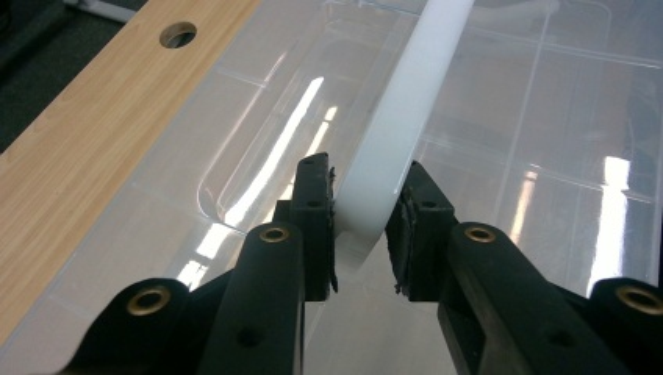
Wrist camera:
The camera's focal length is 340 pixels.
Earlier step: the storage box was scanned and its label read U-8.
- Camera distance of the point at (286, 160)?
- 13.3 inches
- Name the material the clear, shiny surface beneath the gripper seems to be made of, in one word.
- Plastic
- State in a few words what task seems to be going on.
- Gripping a white bar
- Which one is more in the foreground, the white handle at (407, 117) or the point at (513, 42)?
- the white handle at (407, 117)
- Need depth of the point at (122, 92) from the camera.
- 15.8 inches
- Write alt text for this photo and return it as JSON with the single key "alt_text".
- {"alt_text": "A black two-jaw gripper closes around a white bar above a clear plastic surface, with a wood-look tabletop to the left."}
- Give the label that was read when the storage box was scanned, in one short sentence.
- The storage box's label read U-8.
